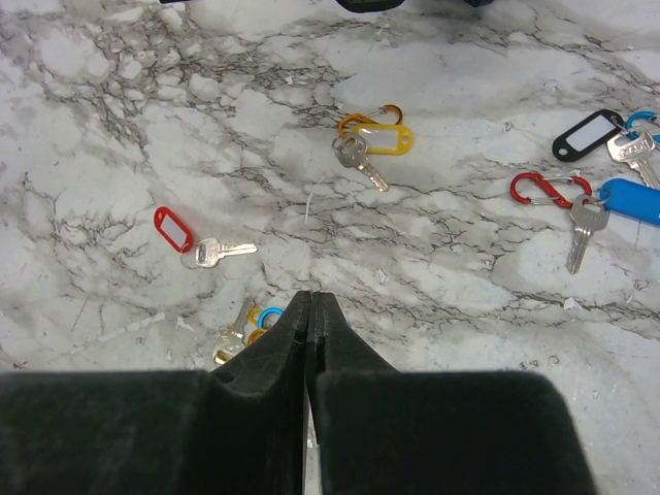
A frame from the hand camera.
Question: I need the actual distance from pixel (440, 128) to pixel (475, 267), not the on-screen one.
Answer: around 11 cm

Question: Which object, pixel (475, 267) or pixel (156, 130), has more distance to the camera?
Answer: pixel (156, 130)

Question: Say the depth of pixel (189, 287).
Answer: around 32 cm

